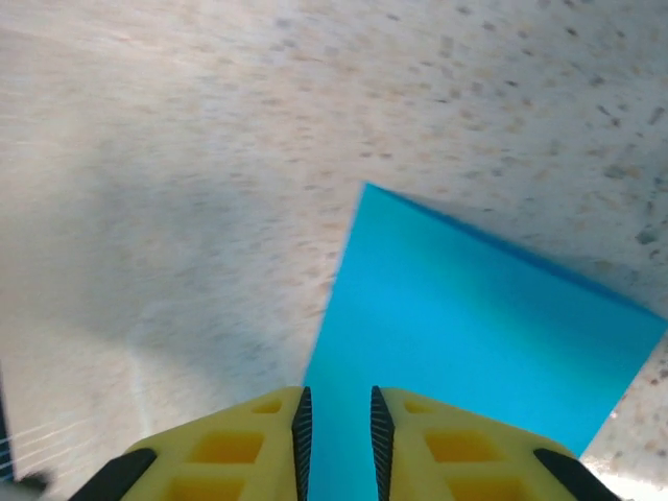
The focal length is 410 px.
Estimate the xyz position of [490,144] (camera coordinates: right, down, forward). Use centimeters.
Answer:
(4.5, -3.2, 11.7)

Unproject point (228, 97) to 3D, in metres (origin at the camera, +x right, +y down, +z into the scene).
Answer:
(-0.049, -0.072, 0.187)

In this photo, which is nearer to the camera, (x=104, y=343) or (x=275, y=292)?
(x=275, y=292)

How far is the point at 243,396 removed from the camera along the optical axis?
0.21 m

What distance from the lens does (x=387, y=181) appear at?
140 millimetres

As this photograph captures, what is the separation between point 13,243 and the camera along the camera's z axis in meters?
0.44

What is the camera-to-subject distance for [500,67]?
0.11m

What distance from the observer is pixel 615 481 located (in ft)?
0.35

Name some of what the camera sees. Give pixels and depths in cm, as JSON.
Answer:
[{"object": "sheet", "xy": [470, 335], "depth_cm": 12.7}]

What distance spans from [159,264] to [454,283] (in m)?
0.19

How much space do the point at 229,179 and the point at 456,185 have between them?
0.368 feet

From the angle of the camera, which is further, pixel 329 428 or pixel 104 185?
pixel 104 185

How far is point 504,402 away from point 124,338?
10.32 inches

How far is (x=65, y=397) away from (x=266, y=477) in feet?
1.43

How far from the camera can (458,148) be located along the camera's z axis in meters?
0.12

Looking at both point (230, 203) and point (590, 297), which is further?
point (230, 203)

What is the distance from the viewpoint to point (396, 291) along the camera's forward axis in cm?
14.3

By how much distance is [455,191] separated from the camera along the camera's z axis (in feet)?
0.41
